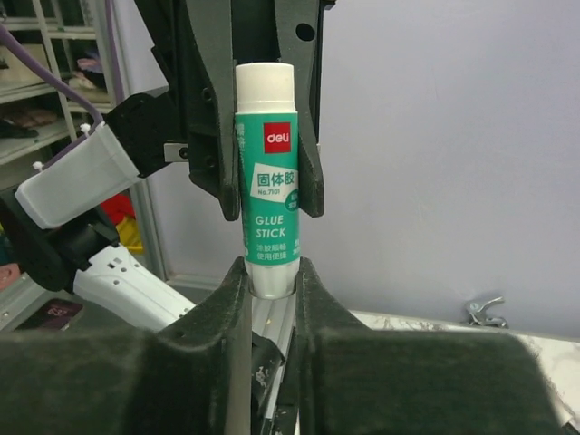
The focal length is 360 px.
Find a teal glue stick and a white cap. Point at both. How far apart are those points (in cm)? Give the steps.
Teal glue stick: pixel (266, 117), depth ≈ 10.2 cm
White cap: pixel (265, 83), depth ≈ 10.1 cm
Offset across the image ≈ 1.0 cm
Depth offset = 10.2 − 10.1 = 0.1 cm
Total distance = √(offset across the image² + depth offset²) = √(1.0² + 0.1²) = 1.0 cm
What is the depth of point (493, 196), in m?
0.568
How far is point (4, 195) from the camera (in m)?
0.367
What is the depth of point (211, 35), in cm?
13.2
